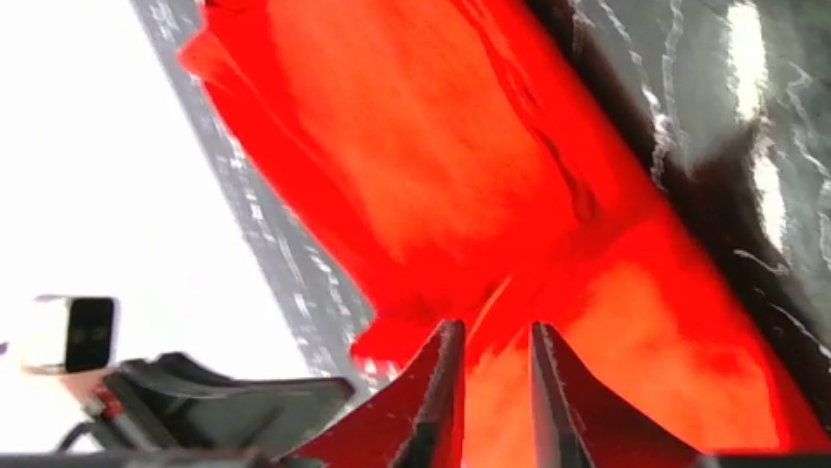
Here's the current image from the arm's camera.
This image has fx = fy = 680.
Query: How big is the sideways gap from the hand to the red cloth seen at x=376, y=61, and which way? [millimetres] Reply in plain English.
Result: Seen from the wrist camera, the red cloth seen at x=376, y=61 is offset from the fingertips by 44 millimetres left.
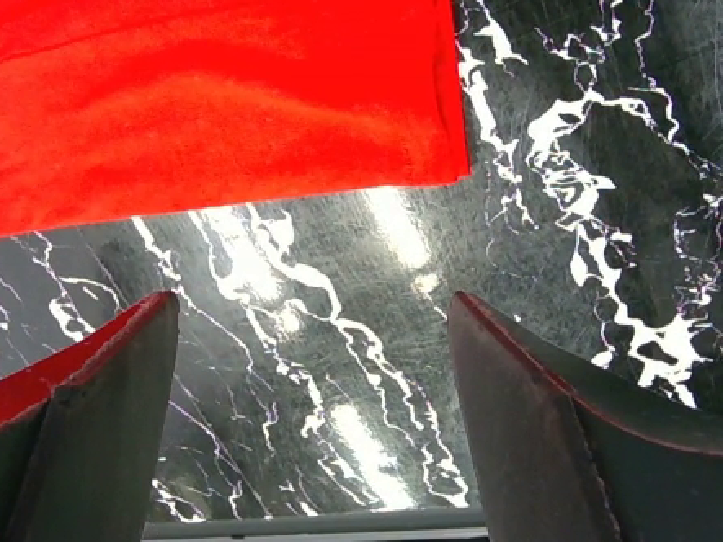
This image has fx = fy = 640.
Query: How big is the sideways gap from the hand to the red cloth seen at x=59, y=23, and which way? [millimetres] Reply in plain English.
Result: Seen from the wrist camera, the red cloth seen at x=59, y=23 is offset from the fingertips by 116 millimetres left.
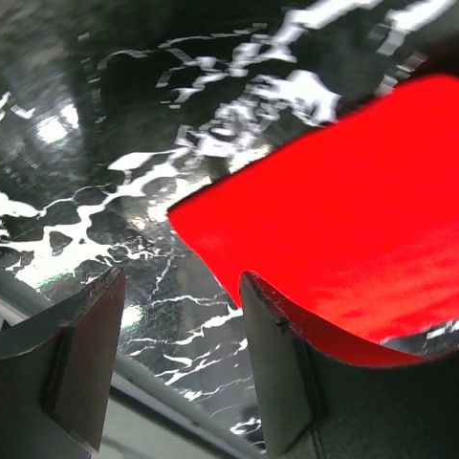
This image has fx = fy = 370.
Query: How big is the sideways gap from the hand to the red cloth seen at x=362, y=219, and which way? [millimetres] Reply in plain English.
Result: Seen from the wrist camera, the red cloth seen at x=362, y=219 is offset from the fingertips by 82 millimetres right.
